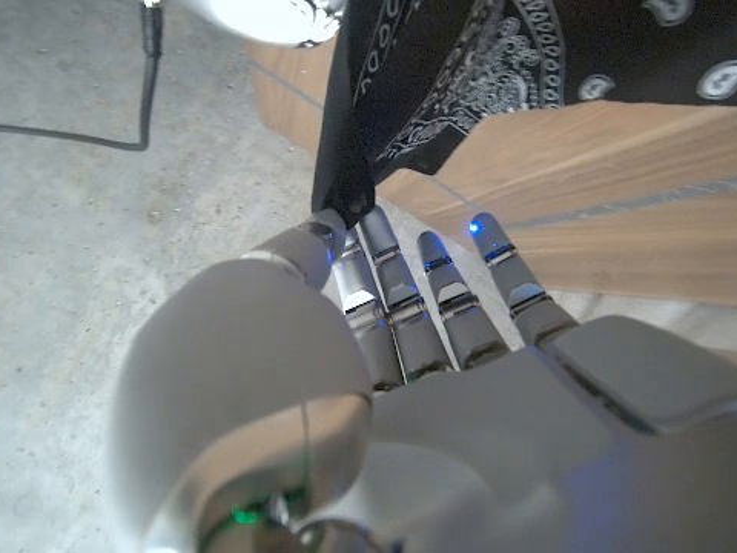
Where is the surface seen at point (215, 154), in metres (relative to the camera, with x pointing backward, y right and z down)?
(-0.755, -0.335, -0.246)

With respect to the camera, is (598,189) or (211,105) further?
(211,105)

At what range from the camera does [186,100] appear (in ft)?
2.430

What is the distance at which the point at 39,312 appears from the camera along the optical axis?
69.3cm

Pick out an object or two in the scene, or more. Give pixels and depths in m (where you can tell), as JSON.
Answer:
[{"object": "bandana", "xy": [412, 77]}, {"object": "table", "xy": [682, 200], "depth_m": 0.337}]

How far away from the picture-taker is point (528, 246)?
628mm

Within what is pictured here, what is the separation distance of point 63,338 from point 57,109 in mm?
425

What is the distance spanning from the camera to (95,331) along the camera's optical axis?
0.713 meters

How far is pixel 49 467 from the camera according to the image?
27.37 inches

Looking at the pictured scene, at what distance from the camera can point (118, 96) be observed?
2.333 feet

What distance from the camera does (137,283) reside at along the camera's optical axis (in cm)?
72.8

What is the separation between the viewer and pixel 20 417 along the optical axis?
687 mm

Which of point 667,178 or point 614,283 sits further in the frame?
point 614,283

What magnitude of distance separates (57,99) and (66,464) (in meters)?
0.686

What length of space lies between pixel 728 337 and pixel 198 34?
104.9 centimetres

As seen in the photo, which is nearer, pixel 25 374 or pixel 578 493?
pixel 578 493

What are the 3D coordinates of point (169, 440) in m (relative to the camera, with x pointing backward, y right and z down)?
(-0.047, -0.028, 0.021)

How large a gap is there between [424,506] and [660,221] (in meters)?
0.466
